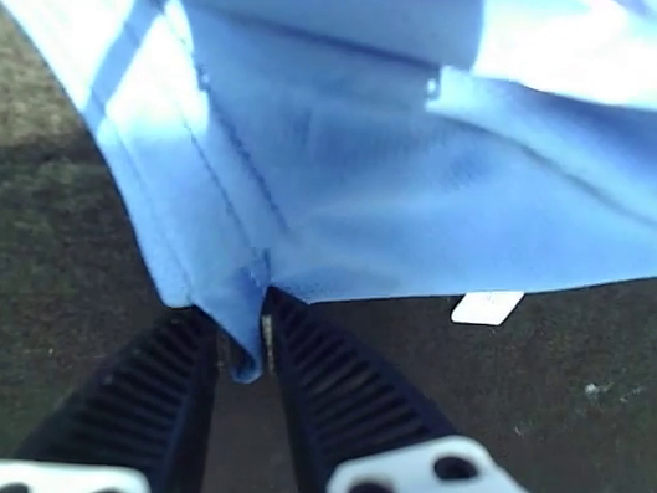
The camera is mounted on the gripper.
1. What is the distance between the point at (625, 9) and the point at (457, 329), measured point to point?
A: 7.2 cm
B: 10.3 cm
B: 10.3 cm
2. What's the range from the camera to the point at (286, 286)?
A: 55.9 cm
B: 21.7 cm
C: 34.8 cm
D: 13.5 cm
D: 13.5 cm
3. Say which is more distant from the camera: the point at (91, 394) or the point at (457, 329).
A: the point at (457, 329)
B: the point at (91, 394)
A: the point at (457, 329)
